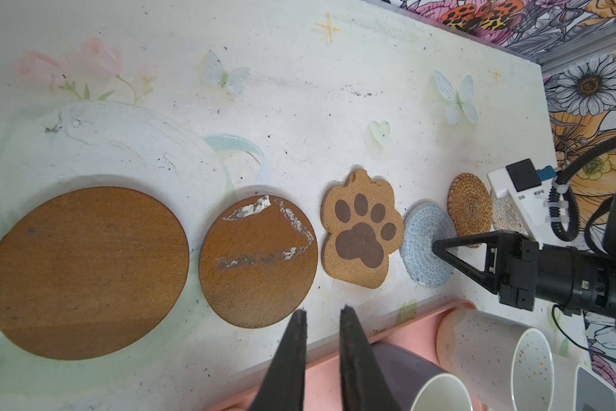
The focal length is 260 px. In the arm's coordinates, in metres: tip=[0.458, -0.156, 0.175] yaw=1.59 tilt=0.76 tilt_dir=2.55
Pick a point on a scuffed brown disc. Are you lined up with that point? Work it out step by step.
Scuffed brown disc: pixel (258, 262)
Where the gripper would land if lowered straight down: (241, 261)
Offset right in the picture ≈ 0.015 m
Offset up in the picture ≈ -0.003 m
Picture right, in the arm's axes = (cos(yaw), sin(yaw)) = (cos(1.59), sin(1.59)) = (-0.019, 1.000)
Picture up, in the arm's axes = (-sin(yaw), cos(yaw)) = (-1.000, -0.019)
Move = offset right × picture right + offset up × picture up = 0.015 × (-0.019, 1.000) + (-0.003) × (-1.000, -0.019) = (0.003, 0.015) m
New position = tip + move = (0.458, -0.156) + (0.003, 0.015) = (0.461, -0.141) m
Length of the move = √(0.003² + 0.015²) = 0.015 m
Lined up (within 0.02 m)? 0.015 < 0.02, so yes
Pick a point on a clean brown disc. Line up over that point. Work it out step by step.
Clean brown disc: pixel (85, 270)
Where the gripper would land if lowered straight down: (241, 261)
Offset right in the picture ≈ -0.106 m
Offset up in the picture ≈ 0.001 m
Picture right, in the arm's axes = (cos(yaw), sin(yaw)) = (cos(1.59), sin(1.59)) = (-0.019, 1.000)
Picture up, in the arm's axes = (-sin(yaw), cos(yaw)) = (-1.000, -0.019)
Move = offset right × picture right + offset up × picture up = -0.106 × (-0.019, 1.000) + 0.001 × (-1.000, -0.019) = (0.001, -0.106) m
New position = tip + move = (0.458, -0.156) + (0.001, -0.106) = (0.459, -0.262) m
Length of the move = √(0.001² + (-0.106)²) = 0.106 m
Lined up to begin with (within 0.02 m)? 0.106 ≥ 0.02, so no
